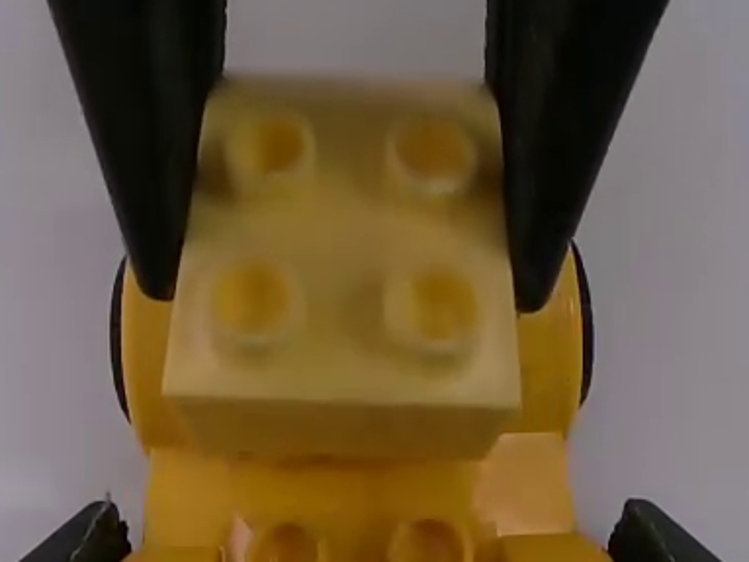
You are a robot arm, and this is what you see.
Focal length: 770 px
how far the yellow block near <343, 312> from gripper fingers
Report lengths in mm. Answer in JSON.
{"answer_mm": 37}
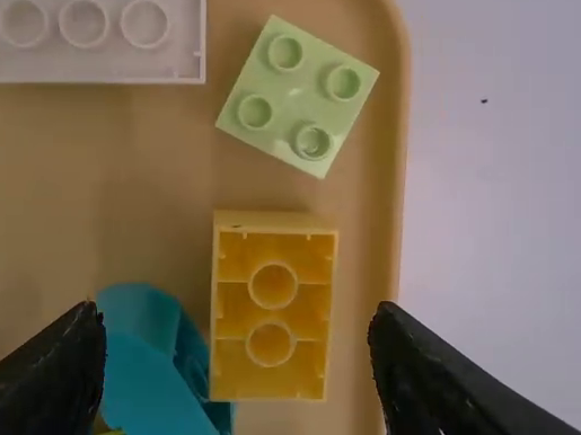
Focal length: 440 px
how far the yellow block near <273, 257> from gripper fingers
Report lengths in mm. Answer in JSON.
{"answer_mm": 26}
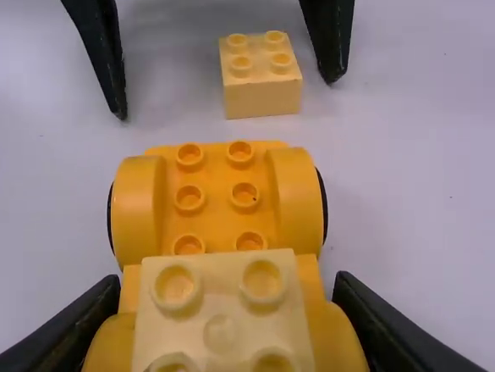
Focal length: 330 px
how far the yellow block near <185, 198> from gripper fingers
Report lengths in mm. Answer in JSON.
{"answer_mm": 30}
